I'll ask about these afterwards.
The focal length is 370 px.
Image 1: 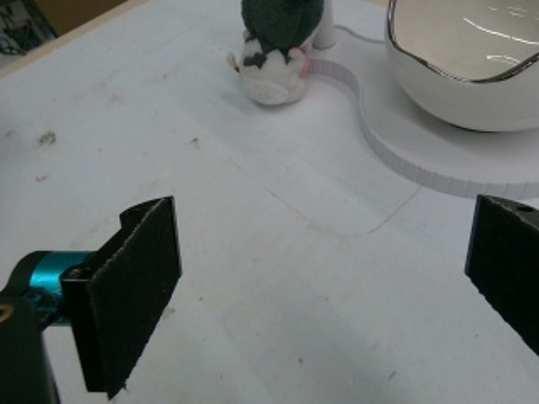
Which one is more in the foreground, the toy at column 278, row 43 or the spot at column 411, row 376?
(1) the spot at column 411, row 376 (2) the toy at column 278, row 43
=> 1
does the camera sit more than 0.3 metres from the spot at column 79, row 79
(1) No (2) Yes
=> 2
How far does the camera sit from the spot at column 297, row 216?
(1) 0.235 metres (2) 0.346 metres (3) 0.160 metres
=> 1
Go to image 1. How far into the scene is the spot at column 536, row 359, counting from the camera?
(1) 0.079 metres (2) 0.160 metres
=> 2
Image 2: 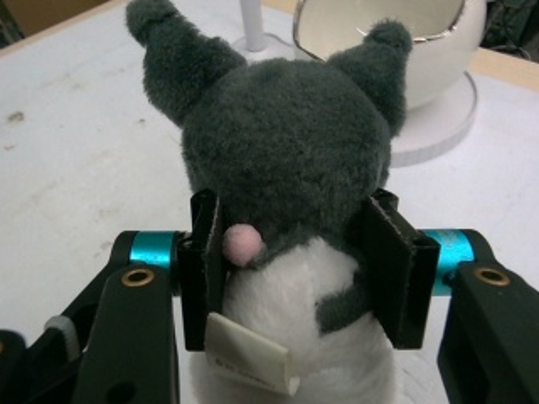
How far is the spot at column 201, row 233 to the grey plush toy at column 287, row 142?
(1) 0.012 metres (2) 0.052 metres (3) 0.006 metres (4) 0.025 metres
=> 4
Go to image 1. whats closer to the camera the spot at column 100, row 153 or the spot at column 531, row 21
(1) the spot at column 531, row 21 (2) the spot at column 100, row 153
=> 1
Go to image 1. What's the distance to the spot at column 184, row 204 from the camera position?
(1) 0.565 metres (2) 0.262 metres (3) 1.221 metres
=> 2
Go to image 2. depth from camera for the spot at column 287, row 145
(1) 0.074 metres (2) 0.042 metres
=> 1
